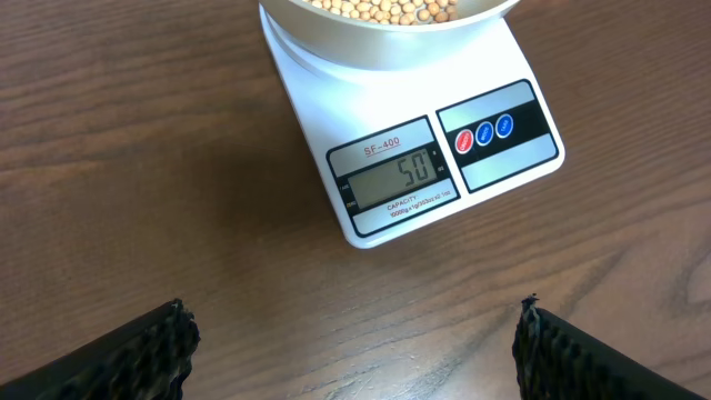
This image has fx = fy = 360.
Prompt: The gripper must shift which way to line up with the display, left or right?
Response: right

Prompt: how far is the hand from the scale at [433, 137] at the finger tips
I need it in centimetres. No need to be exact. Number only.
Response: 15

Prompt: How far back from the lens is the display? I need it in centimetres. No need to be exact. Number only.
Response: 22

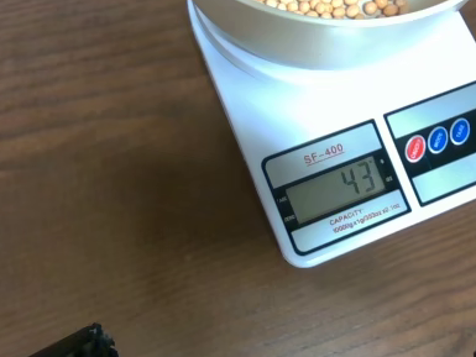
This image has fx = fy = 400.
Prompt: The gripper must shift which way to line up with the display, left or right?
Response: right

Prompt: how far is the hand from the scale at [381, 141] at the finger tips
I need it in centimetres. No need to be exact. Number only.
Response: 15

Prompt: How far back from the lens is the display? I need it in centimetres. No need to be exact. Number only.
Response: 22

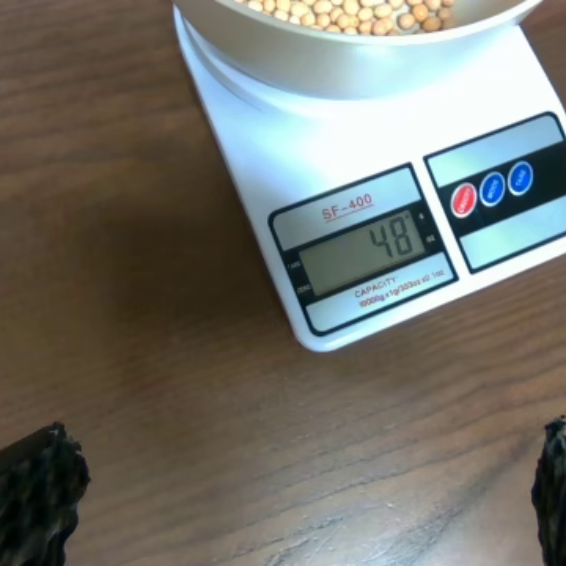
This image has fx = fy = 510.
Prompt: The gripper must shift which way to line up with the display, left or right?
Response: right

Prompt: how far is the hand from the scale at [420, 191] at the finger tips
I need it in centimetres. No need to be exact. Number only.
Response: 15

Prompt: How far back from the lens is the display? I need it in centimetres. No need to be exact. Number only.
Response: 22

